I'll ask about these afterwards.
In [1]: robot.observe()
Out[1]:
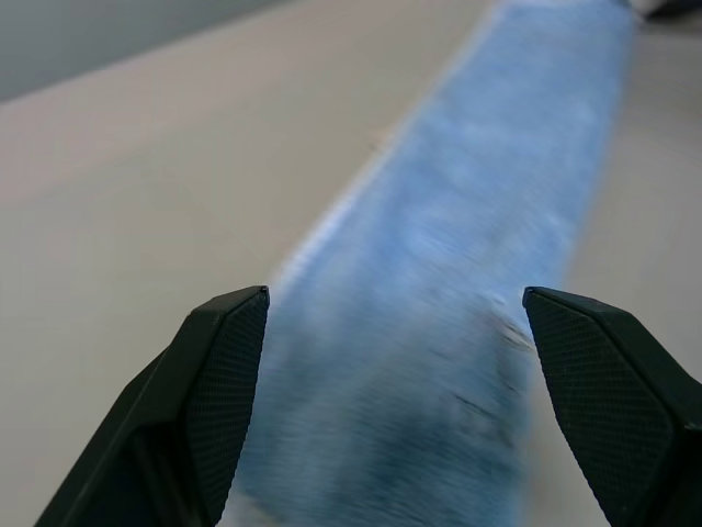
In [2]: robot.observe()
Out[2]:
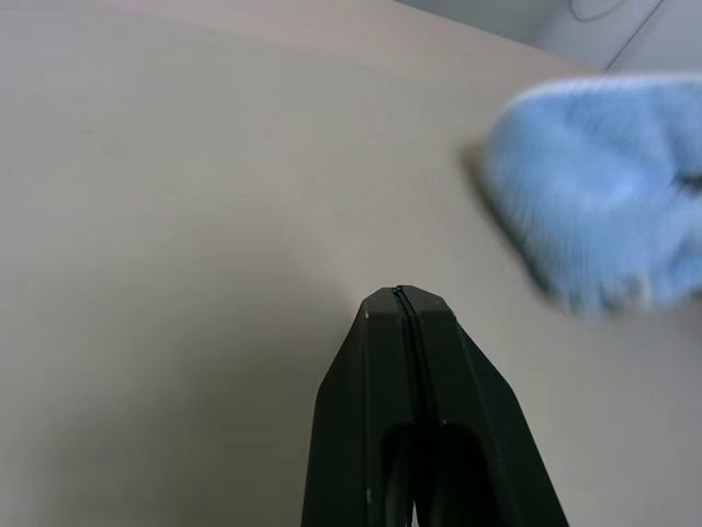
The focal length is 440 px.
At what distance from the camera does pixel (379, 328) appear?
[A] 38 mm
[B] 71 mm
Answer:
B
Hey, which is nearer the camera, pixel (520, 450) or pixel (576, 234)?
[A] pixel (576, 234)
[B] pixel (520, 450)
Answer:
B
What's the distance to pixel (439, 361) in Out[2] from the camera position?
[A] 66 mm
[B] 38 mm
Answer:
A
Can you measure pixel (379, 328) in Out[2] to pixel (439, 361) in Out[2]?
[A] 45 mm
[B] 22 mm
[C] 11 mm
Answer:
C
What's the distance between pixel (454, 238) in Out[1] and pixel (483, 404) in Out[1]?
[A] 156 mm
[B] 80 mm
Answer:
B
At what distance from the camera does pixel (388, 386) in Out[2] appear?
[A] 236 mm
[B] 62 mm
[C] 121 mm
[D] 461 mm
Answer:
B
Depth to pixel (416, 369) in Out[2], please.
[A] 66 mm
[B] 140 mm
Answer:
A
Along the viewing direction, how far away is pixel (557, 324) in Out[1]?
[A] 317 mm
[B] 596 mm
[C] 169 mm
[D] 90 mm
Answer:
D
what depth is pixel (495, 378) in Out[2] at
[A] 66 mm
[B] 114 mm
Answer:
A
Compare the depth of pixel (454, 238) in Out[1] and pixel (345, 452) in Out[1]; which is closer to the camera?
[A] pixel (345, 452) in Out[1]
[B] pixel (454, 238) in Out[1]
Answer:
A
